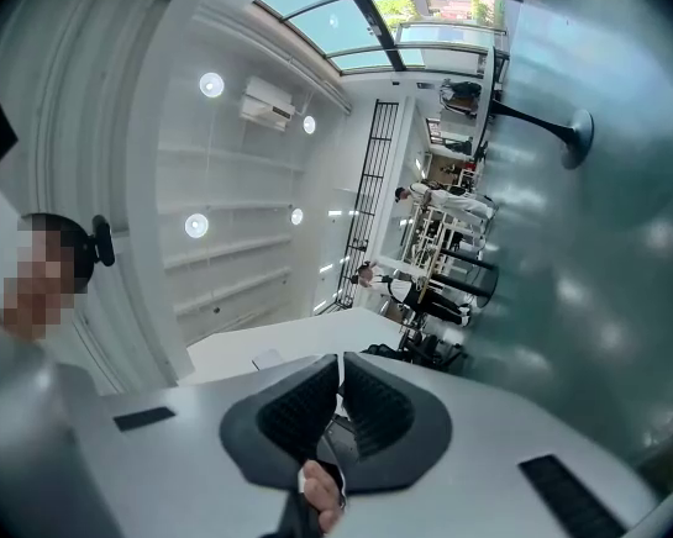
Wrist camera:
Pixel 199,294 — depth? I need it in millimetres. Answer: 5487 millimetres.
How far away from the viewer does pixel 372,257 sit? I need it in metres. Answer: Pixel 372,257 sits about 7.078 metres away.
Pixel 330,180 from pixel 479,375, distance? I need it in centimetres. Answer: Roughly 750.8 centimetres in a straight line.
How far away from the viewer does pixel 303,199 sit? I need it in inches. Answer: Maybe 300.4 inches.
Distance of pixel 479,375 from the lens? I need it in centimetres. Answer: Roughly 134.7 centimetres.
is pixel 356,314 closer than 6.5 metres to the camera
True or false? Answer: true
